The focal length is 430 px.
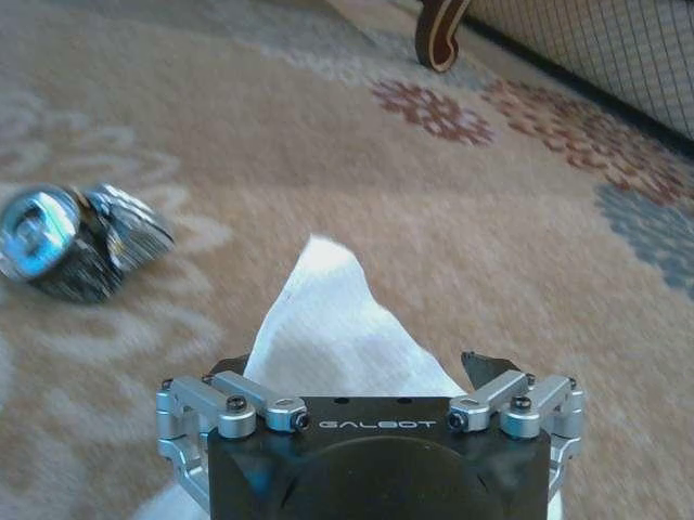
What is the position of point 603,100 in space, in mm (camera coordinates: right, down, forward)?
(702, -436, 1126)

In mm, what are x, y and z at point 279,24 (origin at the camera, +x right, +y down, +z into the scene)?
(-118, -454, 801)

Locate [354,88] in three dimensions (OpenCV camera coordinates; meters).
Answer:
(0.019, -0.268, 0.649)

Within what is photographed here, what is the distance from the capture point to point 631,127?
103.3cm

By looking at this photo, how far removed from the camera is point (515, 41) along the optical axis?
128.1 centimetres

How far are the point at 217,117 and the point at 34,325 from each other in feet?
0.978

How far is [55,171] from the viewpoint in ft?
1.036

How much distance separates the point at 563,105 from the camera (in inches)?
39.15

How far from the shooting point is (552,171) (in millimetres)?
627

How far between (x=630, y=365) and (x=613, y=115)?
978 mm

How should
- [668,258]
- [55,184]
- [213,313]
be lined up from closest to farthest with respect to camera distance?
[213,313] < [55,184] < [668,258]

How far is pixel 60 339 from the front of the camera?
220 mm

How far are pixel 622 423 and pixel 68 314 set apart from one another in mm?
359

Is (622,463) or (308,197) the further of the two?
(308,197)

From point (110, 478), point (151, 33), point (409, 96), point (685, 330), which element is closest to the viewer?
point (110, 478)

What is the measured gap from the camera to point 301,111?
0.526 metres

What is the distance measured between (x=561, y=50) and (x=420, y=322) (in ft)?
3.886

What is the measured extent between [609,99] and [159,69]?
1.137 meters

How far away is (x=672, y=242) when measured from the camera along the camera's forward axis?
1.831 feet

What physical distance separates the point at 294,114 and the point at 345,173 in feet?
0.425

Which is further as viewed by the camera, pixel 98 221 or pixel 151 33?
pixel 151 33

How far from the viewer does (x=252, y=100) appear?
1.671 ft

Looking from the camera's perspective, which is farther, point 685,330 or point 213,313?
point 685,330
